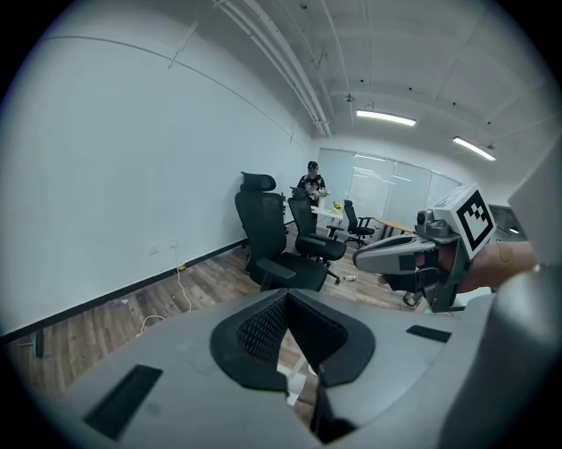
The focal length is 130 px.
Query: What's the camera's distance to point (403,258)? Give it in millimetres. Answer in JSON.
Result: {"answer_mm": 118}
Query: What's the camera's distance to point (251,247)? Give it in millimetres. Answer in JSON.
Result: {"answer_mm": 923}
Query: What's the camera's distance to point (245,216)? Give it in millimetres. Answer in JSON.
Result: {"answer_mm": 905}
Query: What's the camera's distance to point (193,262)? Give it in millimetres. Answer in JSON.
Result: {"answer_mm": 1428}
Query: What's the camera's distance to point (169,297)? Give it in millimetres. Answer in JSON.
Result: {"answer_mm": 935}
Query: What's the camera's distance to point (394,142)? Give it in millimetres. Answer in JSON.
Result: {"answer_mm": 2434}
Query: i need the depth for point (384,285)
Give it in millimetres. Answer in JSON.
Result: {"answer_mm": 1538}
